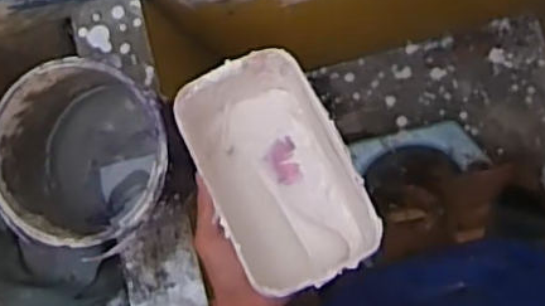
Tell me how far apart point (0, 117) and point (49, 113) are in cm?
7.6

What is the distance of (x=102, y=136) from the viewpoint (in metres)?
0.917

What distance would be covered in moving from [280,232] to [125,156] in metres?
0.332

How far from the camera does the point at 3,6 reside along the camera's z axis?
916mm

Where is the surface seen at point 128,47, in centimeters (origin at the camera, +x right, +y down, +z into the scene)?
(-18.3, -13.4, 95.6)

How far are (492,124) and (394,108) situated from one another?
0.676 ft

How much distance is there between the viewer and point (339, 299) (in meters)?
0.768

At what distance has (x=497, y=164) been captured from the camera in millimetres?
1601

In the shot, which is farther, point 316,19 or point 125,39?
point 316,19

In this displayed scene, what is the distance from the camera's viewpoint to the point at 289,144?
67.7cm

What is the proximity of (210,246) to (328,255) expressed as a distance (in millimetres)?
101

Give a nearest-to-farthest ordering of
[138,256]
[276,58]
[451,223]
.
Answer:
[276,58]
[138,256]
[451,223]

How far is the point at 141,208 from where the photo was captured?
0.728 metres

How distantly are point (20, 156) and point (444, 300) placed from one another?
1.583ft

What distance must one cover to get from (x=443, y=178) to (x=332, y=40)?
14.92 inches

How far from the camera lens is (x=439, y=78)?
5.388ft

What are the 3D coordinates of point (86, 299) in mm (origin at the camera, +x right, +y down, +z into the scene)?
(-298, 235, 1204)

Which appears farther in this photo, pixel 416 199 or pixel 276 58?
pixel 416 199

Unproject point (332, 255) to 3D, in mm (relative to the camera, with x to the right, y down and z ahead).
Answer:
(51, 87, 645)

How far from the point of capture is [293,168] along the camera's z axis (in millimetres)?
671

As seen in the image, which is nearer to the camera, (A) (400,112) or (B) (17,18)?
(B) (17,18)

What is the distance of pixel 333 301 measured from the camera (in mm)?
770

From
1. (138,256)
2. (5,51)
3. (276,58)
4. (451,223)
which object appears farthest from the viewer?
(451,223)
